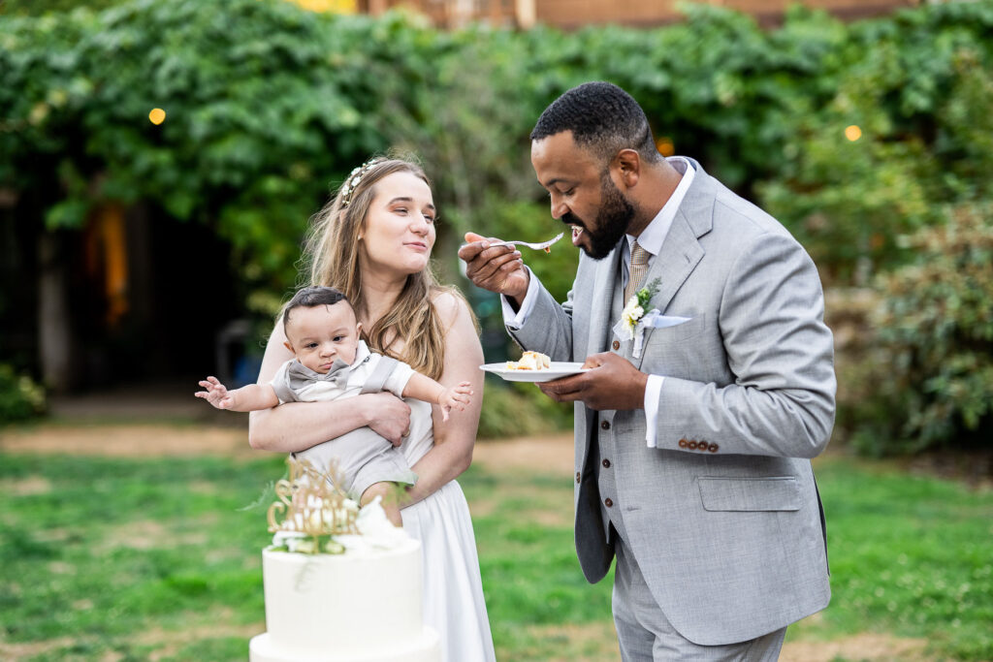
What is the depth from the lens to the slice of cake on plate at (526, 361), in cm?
253.5
